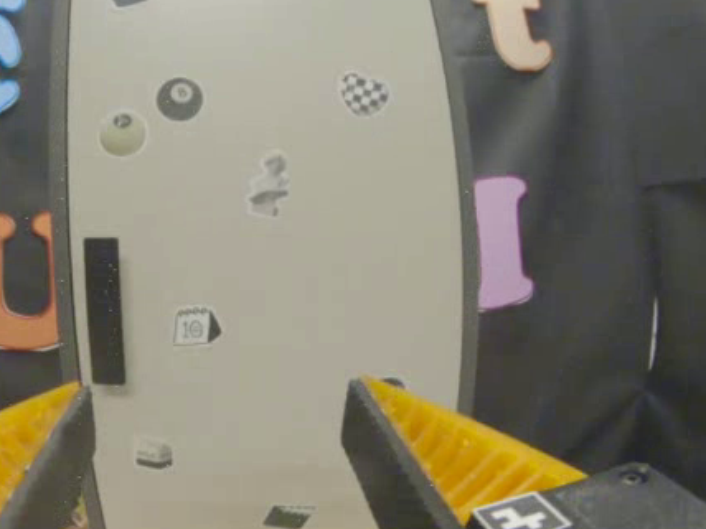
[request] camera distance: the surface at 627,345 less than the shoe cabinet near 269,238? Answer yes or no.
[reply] no
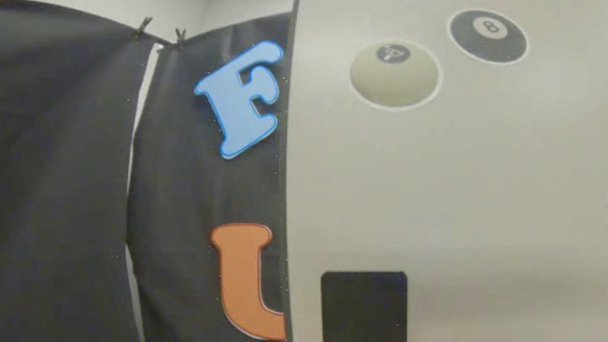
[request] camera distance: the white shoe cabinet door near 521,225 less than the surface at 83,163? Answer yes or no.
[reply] yes
